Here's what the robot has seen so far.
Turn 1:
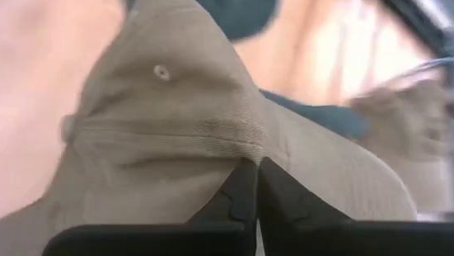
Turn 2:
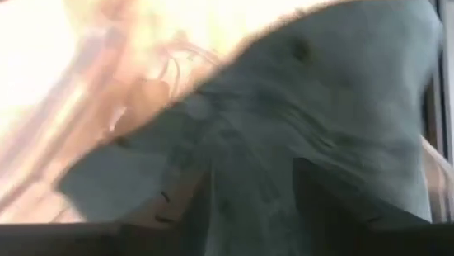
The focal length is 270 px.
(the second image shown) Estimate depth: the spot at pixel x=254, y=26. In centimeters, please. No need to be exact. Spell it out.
Twenty centimetres.
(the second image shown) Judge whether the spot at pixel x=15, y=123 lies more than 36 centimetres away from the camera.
No.
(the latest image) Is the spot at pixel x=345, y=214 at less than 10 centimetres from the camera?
Yes.
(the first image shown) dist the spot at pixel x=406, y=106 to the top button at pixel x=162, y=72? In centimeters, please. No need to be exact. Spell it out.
Thirty-five centimetres.
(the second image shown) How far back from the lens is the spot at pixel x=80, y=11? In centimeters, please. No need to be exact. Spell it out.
Seventeen centimetres.
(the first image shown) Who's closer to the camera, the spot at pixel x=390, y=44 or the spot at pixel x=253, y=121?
The spot at pixel x=253, y=121.
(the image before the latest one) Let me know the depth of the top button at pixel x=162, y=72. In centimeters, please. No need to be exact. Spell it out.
Fourteen centimetres.
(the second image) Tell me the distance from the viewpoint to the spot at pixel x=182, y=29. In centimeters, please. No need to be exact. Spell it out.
Nineteen centimetres.
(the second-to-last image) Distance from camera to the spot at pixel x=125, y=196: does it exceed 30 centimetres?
No.
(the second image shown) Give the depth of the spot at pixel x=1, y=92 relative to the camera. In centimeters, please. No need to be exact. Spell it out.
Sixteen centimetres.
